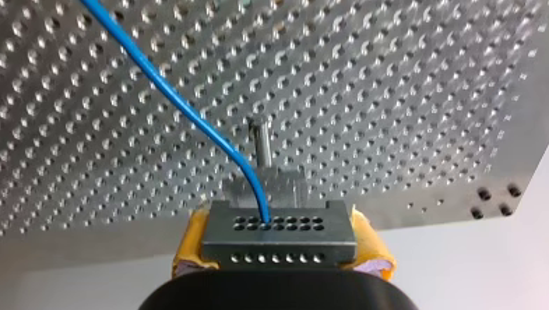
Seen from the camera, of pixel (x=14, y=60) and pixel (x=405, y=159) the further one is pixel (x=405, y=159).
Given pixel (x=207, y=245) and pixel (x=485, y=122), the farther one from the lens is pixel (x=485, y=122).
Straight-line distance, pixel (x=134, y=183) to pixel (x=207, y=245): 10.8 inches.
